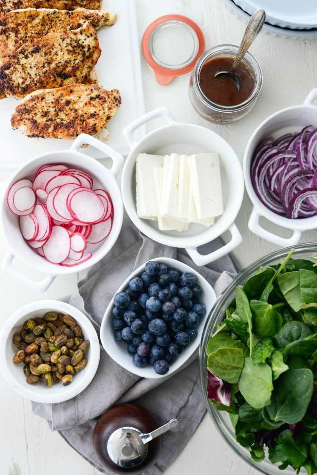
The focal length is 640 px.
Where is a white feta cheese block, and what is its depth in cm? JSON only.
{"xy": [146, 185], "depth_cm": 61.8}
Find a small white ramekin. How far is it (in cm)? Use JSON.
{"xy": [185, 146], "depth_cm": 64.7}
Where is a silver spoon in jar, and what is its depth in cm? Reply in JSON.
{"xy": [245, 44], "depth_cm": 59.0}
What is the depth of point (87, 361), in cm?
62.1
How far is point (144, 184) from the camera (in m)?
0.62
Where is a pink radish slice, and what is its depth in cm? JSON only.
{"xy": [57, 245], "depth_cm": 62.7}
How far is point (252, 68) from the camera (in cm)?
64.1
